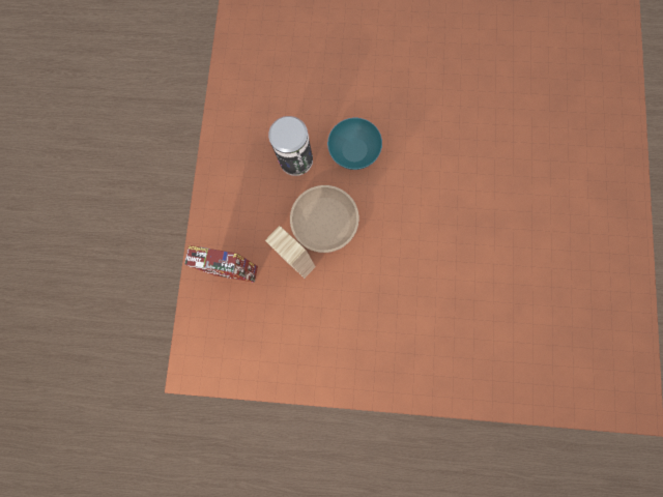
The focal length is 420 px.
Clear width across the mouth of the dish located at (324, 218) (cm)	11.8
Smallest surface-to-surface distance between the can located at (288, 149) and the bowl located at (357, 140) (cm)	3.1
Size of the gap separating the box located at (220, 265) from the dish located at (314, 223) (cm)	8.8
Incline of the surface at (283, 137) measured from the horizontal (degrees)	0
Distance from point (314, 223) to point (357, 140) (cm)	18.8
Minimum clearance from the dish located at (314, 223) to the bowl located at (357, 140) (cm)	4.1
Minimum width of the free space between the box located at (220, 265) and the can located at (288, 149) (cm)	18.8
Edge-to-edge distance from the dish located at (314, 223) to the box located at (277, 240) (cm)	1.2
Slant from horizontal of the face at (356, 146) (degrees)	0
